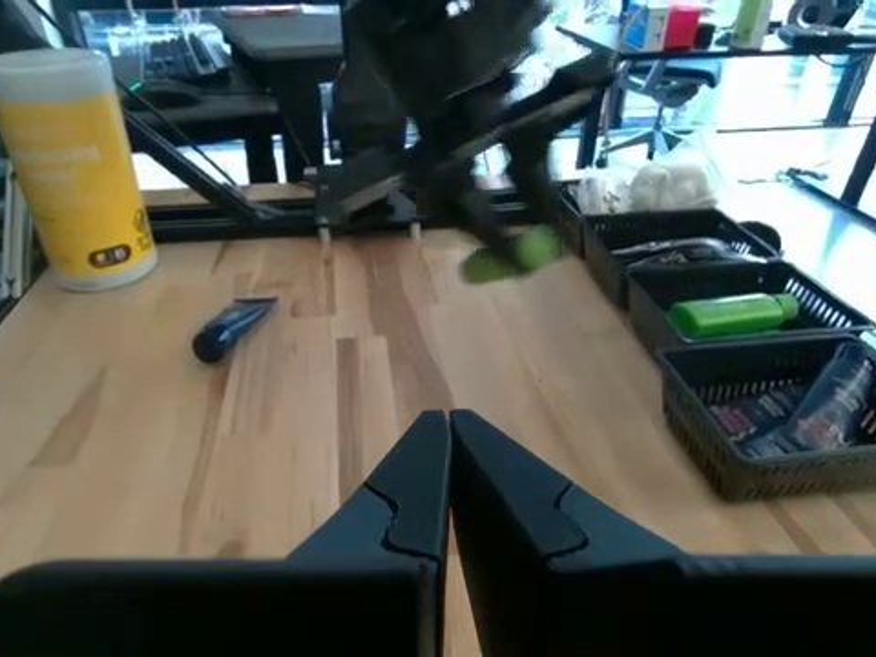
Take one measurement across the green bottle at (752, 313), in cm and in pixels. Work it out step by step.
Real size ≈ 10.1 cm
Edges: (674, 322), (798, 309)
Apparent size = sqrt((798 - 674)^2 + (322 - 309)^2) = 125 px
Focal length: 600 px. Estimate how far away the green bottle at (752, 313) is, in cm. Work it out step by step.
Distance = focal length * real size / apparent size = 600 * 10.1 / 125 = 48.5 cm
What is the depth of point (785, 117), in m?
3.61
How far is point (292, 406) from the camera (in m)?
0.46
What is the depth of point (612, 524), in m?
0.06
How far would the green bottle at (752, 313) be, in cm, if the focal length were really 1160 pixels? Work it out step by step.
Distance = focal length * real size / apparent size = 1160 * 10.1 / 125 = 93.7 cm
